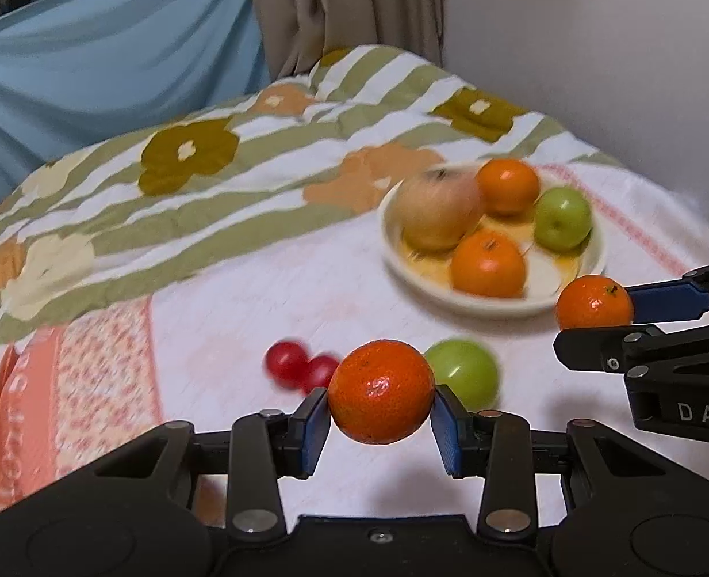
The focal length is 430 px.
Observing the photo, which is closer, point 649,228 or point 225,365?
point 225,365

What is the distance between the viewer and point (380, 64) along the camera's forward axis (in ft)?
3.452

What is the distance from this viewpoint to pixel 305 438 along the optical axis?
10.8cm

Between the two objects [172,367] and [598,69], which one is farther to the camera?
[598,69]

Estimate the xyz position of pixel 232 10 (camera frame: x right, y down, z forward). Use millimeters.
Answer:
(-421, -928, 1178)

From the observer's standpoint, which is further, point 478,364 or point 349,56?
point 349,56

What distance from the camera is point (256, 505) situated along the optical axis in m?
0.066

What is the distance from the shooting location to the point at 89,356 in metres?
0.330

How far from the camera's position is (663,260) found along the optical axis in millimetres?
329

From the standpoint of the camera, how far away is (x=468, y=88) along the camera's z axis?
3.267 feet

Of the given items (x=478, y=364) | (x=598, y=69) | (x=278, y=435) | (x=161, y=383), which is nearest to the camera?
(x=278, y=435)

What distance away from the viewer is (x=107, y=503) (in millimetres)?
59

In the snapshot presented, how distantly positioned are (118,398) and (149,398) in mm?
31

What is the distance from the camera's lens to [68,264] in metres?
0.710

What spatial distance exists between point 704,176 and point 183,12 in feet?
5.076

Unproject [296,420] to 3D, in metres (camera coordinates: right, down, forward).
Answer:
(-0.016, 0.036, 0.113)

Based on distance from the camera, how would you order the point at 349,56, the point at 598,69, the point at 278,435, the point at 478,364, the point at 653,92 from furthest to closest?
the point at 349,56 → the point at 598,69 → the point at 653,92 → the point at 478,364 → the point at 278,435

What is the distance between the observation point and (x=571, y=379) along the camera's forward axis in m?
0.263

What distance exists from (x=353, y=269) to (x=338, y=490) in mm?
188

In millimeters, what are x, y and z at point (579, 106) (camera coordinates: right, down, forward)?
(592, -493, 957)

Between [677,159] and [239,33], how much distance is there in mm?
1365

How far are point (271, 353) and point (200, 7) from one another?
4.479 ft

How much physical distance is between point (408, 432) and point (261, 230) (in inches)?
24.05
